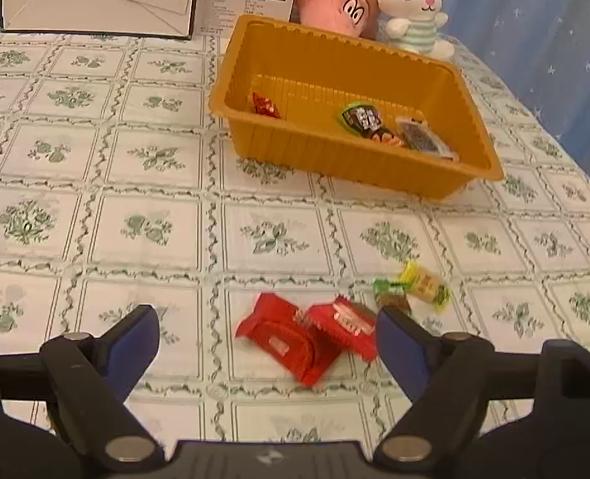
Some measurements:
What's the spatial distance between pixel column 72, row 18 and pixel column 430, row 365? In millimetres, please. Reply in plain English.
A straight line from pixel column 72, row 18 to pixel column 430, row 365 would be 605 mm long.
Need the farther of pixel column 72, row 18 and pixel column 430, row 365 from the camera. Reply in plain English.
Out of pixel column 72, row 18 and pixel column 430, row 365, the one further from the camera is pixel column 72, row 18.
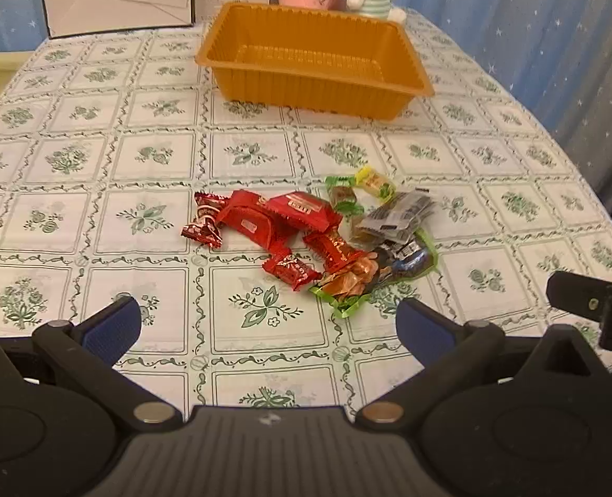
What's the spatial distance between pixel column 158, row 273 and pixel column 364, row 248? In millimetres, please. Reply in plain English.
A straight line from pixel column 158, row 273 to pixel column 364, row 248 would be 171 mm long.
Need the farther of pixel column 342, row 213 and pixel column 158, row 273 from the camera. Reply in plain English.
Out of pixel column 342, row 213 and pixel column 158, row 273, the one further from the camera is pixel column 342, row 213.
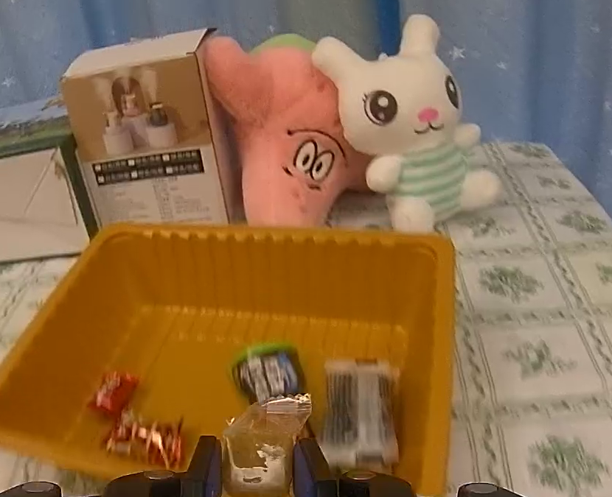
What's the spatial distance between pixel column 144, row 156 and pixel column 5, row 396? In millimetres, please. Reply in plain English.
A straight line from pixel column 144, row 156 to pixel column 5, row 396 would be 266 mm long.
Need the farther of pixel column 144, row 156 and pixel column 150, row 320 from the camera. Reply in plain English.
Out of pixel column 144, row 156 and pixel column 150, row 320, the one further from the camera is pixel column 144, row 156.
